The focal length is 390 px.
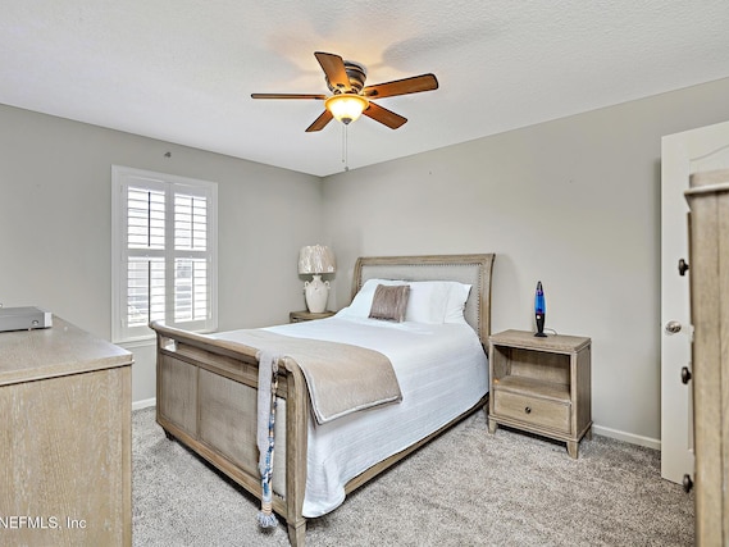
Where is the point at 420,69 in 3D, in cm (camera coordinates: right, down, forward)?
(34, -125, 243)

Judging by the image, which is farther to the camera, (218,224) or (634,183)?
(218,224)

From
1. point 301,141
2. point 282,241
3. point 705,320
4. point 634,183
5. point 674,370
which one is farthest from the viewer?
point 282,241

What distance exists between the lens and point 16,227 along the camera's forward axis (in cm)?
290

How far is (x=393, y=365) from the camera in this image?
236 centimetres

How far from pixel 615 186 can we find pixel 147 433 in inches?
157

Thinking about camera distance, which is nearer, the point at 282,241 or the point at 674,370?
the point at 674,370

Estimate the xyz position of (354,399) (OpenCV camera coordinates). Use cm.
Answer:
(-5, 62, 195)

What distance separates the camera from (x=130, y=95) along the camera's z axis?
2707 mm

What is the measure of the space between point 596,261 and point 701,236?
267cm

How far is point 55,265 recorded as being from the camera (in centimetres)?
309

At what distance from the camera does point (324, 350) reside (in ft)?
7.73

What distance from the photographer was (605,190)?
9.91ft

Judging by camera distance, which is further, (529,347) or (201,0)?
(529,347)

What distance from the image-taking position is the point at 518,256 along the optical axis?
11.4 ft

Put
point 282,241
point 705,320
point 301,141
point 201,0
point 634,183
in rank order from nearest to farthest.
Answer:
point 705,320 < point 201,0 < point 634,183 < point 301,141 < point 282,241

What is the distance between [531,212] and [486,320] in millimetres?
1014

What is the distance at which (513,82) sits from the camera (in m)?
2.58

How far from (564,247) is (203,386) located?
2868mm

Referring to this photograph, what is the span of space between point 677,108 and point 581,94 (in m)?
0.63

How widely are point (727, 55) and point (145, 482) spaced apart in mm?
4163

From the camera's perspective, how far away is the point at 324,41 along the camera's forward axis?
209 cm

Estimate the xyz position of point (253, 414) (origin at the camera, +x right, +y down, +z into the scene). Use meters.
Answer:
(-0.58, 0.73, 2.02)
